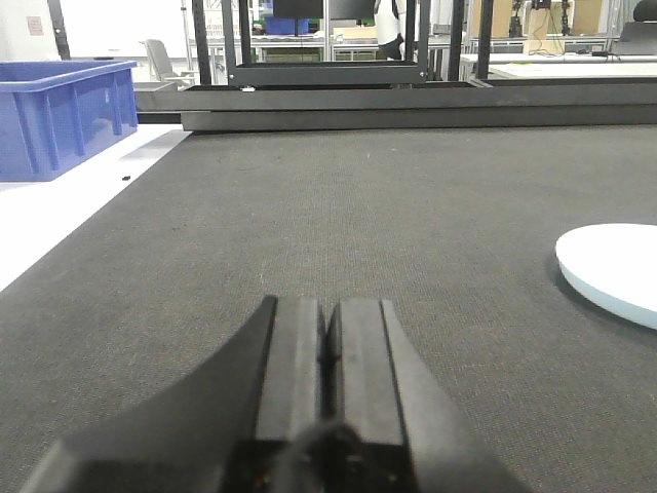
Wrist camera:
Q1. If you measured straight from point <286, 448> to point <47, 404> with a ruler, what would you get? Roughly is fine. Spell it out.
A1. Eleven inches.

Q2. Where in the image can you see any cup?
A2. Not in view.

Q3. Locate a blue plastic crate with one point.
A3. <62, 115>

